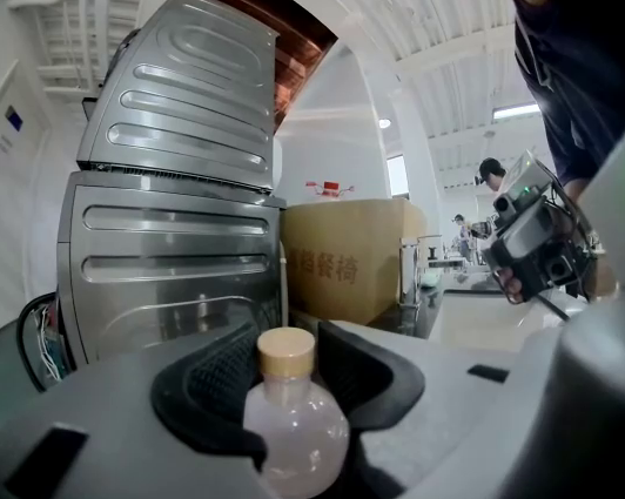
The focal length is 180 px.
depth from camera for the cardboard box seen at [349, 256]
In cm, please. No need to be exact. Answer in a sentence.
Along the camera's viewing axis, the cardboard box seen at [349, 256] is 59 cm out.

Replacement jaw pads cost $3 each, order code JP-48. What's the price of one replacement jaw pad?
$3 each

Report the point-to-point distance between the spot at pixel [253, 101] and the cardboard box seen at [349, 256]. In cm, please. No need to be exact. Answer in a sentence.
The spot at pixel [253, 101] and the cardboard box seen at [349, 256] sit about 58 cm from each other.

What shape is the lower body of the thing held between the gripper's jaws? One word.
Round

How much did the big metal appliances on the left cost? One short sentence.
Can't tell their price from the photo.

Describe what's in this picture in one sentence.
A gripper with black jaws holds a small bottle with a tan cap, with stacked silver metal appliances and a cardboard box behind it and a person holding a camera-equipped device on the right.

